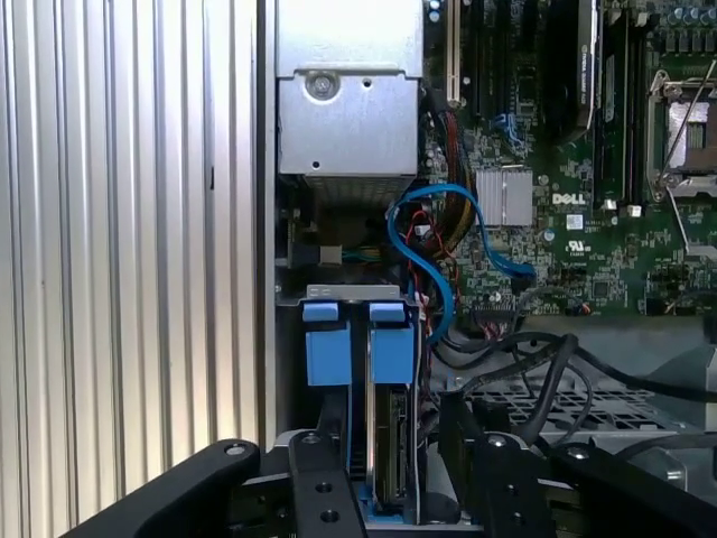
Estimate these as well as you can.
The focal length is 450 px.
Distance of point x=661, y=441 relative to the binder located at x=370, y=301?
I can't see the binder here.
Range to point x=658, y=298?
It's roughly 0.354 m from the lens.
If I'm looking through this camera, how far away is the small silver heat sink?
0.340 m from the camera.
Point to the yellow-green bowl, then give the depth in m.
This photo doesn't show any yellow-green bowl.
